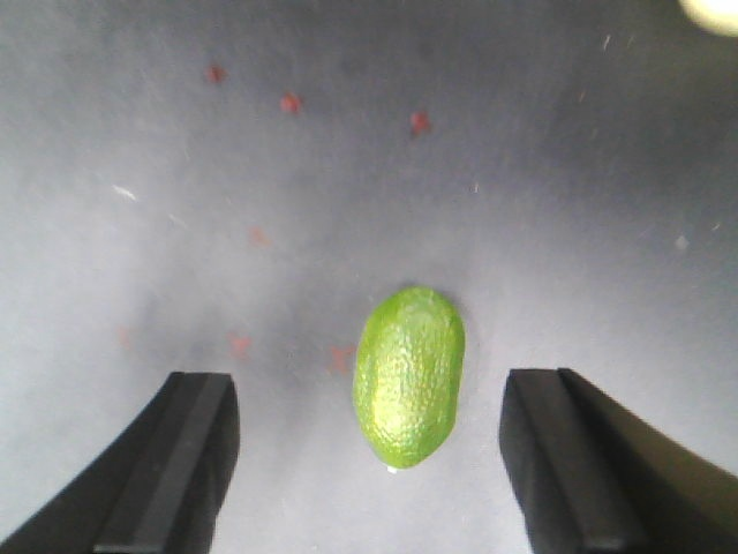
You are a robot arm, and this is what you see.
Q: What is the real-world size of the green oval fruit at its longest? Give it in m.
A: 0.082 m
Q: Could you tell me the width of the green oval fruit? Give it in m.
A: 0.047 m
